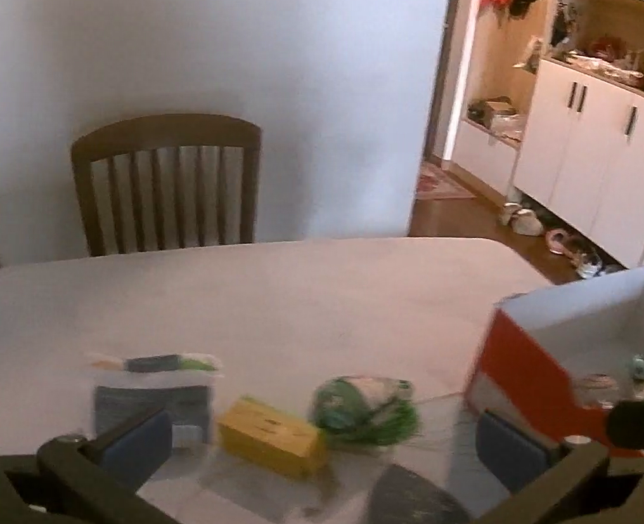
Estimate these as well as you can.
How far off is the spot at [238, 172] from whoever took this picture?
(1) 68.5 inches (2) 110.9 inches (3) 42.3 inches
3
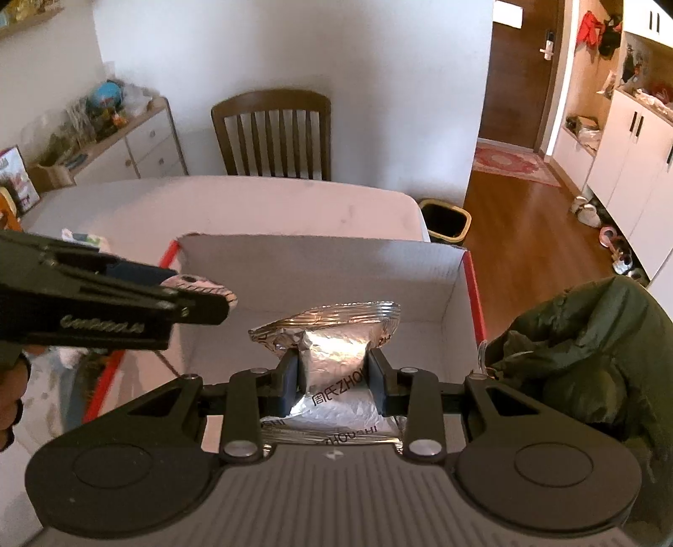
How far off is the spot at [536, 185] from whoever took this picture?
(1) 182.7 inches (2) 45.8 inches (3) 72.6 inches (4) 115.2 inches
3
